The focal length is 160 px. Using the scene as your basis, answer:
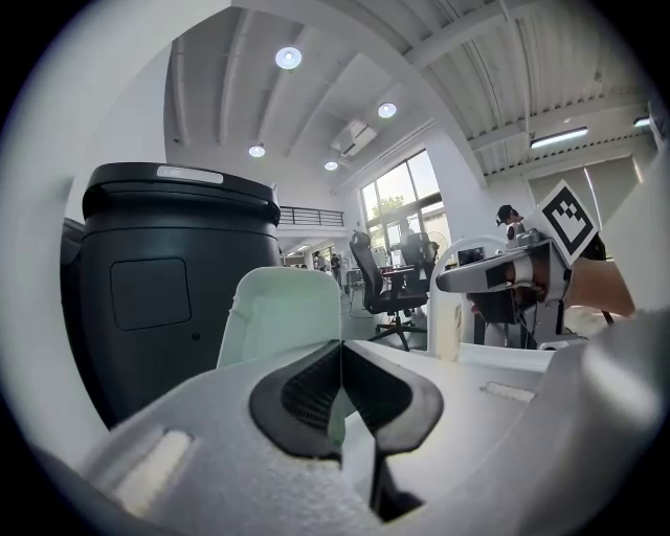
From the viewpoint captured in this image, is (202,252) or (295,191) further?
(295,191)

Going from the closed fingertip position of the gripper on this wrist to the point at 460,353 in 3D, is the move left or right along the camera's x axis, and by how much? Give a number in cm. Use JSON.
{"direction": "right", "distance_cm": 37.8}

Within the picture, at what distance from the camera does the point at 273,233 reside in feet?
1.474

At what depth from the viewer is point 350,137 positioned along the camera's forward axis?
13.622 feet

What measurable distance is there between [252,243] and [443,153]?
5115 mm

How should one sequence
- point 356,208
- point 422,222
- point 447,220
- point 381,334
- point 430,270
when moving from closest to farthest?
point 381,334 → point 430,270 → point 447,220 → point 422,222 → point 356,208

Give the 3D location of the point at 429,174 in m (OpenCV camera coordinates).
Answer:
(2.754, -2.665, 3.903)

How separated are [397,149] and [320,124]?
8.268 feet

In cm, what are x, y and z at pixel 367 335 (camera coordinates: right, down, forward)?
(37.2, 84.6, 175.6)

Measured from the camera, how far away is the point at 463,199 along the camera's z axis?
3157 millimetres

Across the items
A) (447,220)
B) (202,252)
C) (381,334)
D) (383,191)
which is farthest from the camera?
(383,191)

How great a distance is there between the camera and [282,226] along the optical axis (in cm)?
557.9

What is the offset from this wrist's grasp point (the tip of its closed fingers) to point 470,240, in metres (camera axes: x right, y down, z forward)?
(0.244, -0.099, 0.133)

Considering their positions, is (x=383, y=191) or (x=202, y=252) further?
(x=383, y=191)

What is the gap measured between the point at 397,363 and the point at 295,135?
6348mm

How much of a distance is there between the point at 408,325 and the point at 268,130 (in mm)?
6370

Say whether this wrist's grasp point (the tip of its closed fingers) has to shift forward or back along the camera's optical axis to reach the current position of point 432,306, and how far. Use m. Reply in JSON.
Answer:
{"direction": "forward", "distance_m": 0.174}

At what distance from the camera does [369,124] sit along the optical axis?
374.8 centimetres

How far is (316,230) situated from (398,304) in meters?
5.470

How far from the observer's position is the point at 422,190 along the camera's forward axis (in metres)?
4.207

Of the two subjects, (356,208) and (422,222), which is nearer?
(422,222)

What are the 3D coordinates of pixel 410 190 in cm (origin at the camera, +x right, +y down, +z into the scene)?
(237.1, -237.4, 450.0)

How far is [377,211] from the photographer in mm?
5676

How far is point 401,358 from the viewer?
0.074m

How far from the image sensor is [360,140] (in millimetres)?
4426

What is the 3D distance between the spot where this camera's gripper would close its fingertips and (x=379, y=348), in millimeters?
26

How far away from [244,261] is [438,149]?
5245mm
